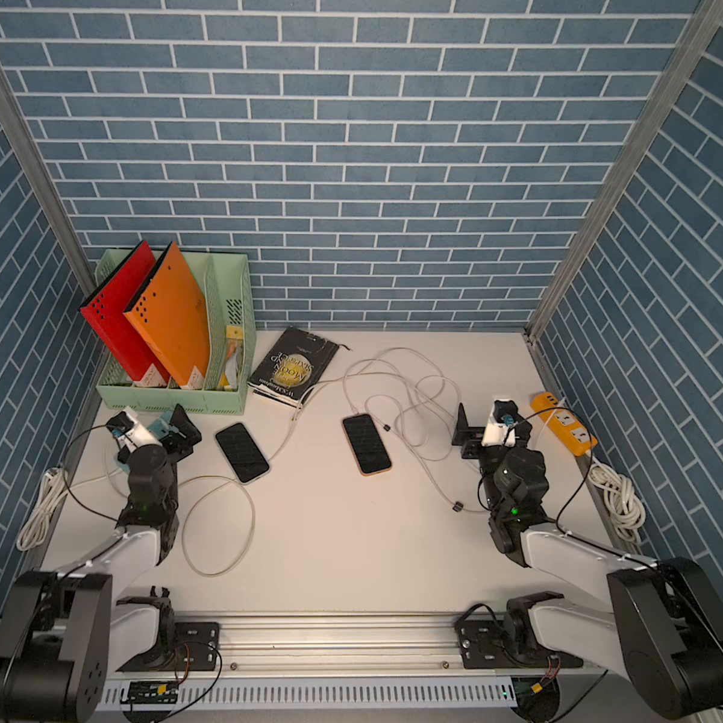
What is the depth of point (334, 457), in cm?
97.8
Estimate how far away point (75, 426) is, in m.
1.091
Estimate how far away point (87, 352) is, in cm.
115.6
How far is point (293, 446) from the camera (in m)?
1.009
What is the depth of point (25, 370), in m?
0.886
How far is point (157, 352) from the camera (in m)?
0.915
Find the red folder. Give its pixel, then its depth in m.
(102, 311), 0.876 m
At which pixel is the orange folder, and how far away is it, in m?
(175, 311), 1.005 m
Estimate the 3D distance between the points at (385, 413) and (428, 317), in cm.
33.7
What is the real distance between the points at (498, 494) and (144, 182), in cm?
91.5
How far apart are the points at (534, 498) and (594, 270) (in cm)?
65.2
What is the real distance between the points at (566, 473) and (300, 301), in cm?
75.3
